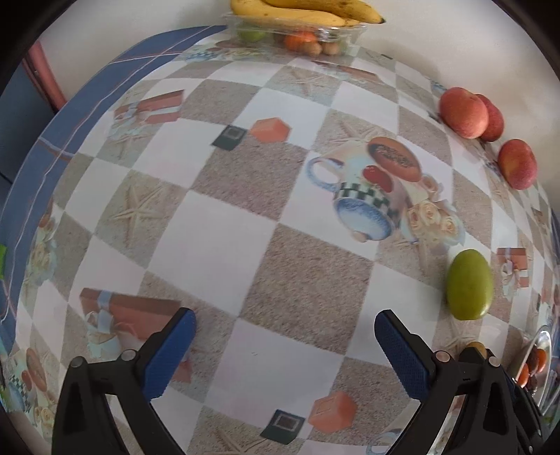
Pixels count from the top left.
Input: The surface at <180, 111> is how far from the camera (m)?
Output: 0.154
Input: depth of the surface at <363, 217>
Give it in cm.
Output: 13.7
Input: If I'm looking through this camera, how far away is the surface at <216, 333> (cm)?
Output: 11.1
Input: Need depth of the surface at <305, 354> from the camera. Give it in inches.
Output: 4.4
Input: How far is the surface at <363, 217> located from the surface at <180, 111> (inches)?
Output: 7.2
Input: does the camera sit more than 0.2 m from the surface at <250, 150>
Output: No.
